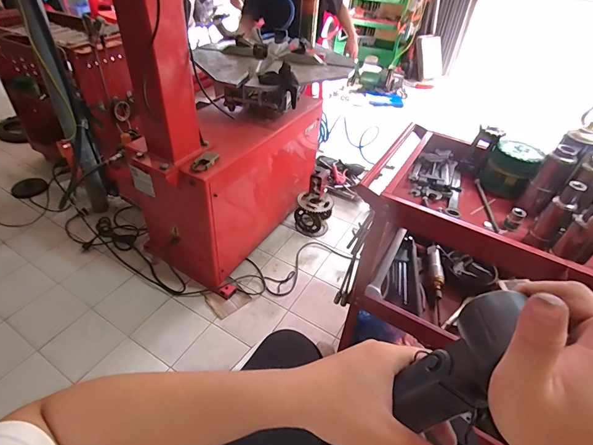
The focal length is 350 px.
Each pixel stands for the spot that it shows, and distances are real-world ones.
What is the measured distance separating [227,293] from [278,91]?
30.43 inches

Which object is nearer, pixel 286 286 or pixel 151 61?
pixel 151 61

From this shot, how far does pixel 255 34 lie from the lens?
1.60 metres

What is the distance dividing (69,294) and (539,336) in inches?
60.65

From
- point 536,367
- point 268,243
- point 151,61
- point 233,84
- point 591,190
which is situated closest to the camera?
point 536,367

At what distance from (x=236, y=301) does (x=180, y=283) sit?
24.4 centimetres

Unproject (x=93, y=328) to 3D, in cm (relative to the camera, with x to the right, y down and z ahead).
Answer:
(-72.5, 37.8, 120.5)

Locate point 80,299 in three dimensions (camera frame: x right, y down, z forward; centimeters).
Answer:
(-83.2, 29.7, 129.8)

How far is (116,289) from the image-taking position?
1.35 metres

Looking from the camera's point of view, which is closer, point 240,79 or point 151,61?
point 151,61

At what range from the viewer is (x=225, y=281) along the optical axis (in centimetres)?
138.5

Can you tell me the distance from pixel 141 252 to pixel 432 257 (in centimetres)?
117.3

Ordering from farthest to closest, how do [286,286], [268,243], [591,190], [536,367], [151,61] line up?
[268,243]
[286,286]
[151,61]
[591,190]
[536,367]

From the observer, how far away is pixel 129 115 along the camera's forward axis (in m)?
1.68

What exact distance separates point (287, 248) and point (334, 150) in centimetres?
101.8

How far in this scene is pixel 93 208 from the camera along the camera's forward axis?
167.8 cm

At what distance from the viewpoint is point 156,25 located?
84.7 centimetres

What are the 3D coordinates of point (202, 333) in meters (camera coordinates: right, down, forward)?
(-0.344, 0.403, 1.250)

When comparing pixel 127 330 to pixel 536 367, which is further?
pixel 127 330

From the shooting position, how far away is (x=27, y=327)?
119.7 centimetres

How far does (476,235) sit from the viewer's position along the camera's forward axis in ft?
3.34

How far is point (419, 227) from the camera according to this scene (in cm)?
106.2

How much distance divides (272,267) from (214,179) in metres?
0.55
